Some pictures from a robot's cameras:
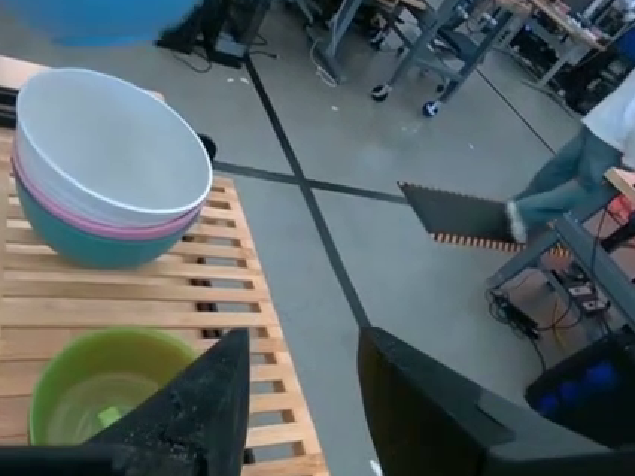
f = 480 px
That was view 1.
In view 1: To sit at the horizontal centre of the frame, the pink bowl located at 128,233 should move right.
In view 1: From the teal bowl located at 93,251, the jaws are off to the right as seen in the photo.
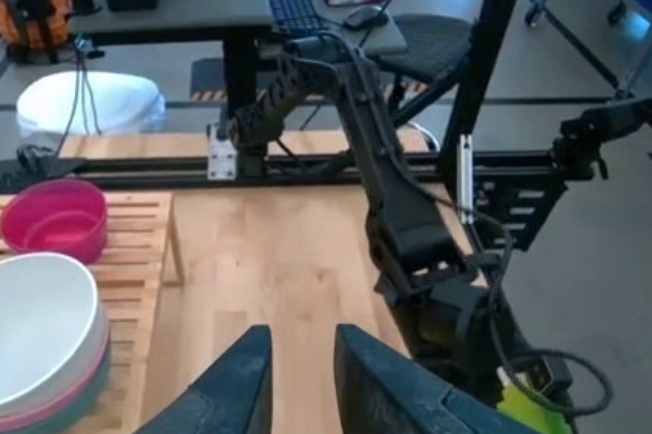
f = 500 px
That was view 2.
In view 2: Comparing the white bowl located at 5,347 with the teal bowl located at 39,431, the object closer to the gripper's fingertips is the teal bowl.
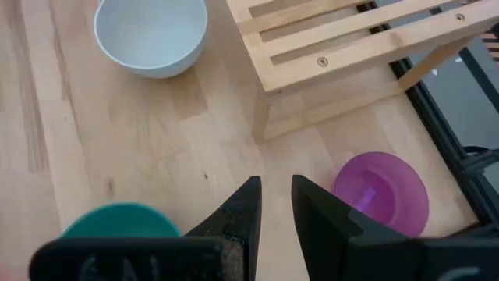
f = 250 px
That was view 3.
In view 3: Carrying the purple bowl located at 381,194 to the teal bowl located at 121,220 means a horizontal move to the left in the frame.
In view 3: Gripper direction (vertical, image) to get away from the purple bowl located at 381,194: up.
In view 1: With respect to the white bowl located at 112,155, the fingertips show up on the right side of the frame.
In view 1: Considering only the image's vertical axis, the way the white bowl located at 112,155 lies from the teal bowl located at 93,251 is up.
